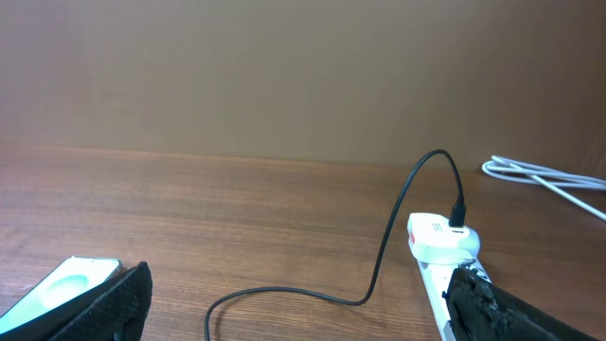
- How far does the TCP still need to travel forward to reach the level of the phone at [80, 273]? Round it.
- Along the tool axis, the phone at [80, 273] sits beyond the tool tip by 18 cm.
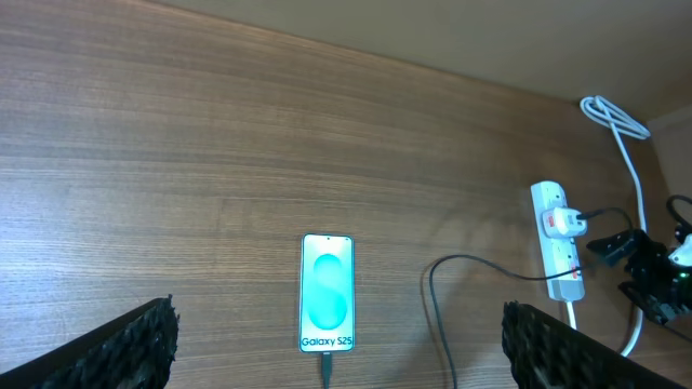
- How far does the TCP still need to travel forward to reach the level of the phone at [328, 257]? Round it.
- Along the tool axis, the phone at [328, 257] sits beyond the tool tip by 31 cm.
